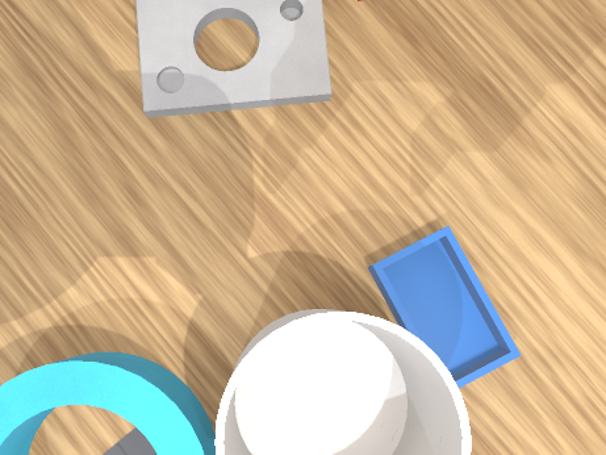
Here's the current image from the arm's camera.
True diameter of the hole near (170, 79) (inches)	0.5
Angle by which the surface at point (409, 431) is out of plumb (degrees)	1
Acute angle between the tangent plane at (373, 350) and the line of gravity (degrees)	90
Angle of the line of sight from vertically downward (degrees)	8
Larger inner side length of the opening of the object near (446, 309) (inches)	2.4
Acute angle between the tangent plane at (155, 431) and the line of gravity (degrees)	90
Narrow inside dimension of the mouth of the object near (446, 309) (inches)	1.3
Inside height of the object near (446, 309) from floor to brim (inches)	0.5
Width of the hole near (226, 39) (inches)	1.3
